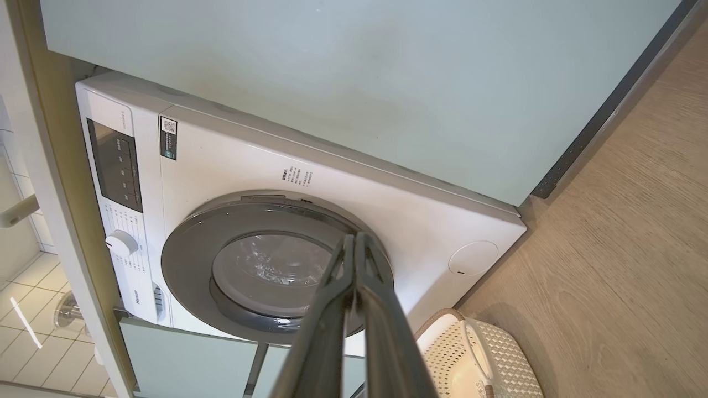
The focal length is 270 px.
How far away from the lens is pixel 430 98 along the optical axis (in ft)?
1.316

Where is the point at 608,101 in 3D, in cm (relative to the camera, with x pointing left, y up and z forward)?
(-42.6, 16.5, 43.2)

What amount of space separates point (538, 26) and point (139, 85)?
589 millimetres

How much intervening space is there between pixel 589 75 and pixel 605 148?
16.6 cm

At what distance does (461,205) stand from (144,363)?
101.4 cm

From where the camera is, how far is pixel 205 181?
0.447 meters

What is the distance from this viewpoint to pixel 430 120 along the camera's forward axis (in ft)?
1.376

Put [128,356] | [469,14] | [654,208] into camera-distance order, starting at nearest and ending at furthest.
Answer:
[469,14] < [654,208] < [128,356]

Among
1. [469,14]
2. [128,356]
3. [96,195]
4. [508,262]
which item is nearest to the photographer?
[469,14]

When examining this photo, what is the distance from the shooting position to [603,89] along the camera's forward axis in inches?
16.19

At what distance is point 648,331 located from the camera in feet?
1.162

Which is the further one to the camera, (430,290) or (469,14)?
(430,290)

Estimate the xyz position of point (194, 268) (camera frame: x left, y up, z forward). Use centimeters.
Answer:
(32.7, -14.2, 55.6)

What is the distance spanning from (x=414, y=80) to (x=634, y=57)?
346 mm

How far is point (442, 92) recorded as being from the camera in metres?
0.397

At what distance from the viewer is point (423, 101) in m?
0.402

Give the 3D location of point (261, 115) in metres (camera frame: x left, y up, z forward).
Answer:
(0.133, 0.124, 0.396)

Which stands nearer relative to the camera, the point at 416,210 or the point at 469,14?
the point at 469,14

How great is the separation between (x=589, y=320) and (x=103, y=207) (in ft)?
2.931

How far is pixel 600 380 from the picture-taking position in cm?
39.0

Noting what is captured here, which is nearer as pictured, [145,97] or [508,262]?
[145,97]

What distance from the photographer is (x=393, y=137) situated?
16.96 inches

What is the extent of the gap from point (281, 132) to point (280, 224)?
163 mm
